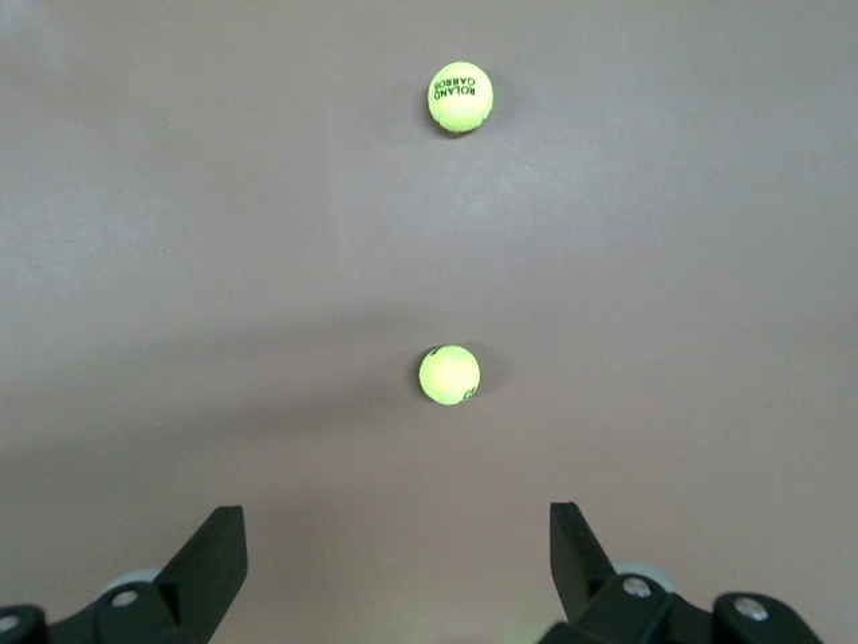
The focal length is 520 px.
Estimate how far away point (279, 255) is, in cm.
60.0
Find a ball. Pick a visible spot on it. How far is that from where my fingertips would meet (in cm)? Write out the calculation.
Where the fingertips would meet: pixel (398, 513), depth ≈ 16.4 cm
Ball: pixel (460, 87), depth ≈ 52.6 cm
Ahead = object depth - fingertip depth = 52.6 - 16.4 = 36.2 cm
Right of the fingertips ≈ 4.0 cm
Down from the fingertips ≈ -30.0 cm
Distance = √(ahead² + right² + down²) = √(36.2² + 4.0² + (-30.0)²) = 47.2 cm
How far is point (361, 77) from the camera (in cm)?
56.7
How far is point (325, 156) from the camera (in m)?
0.581
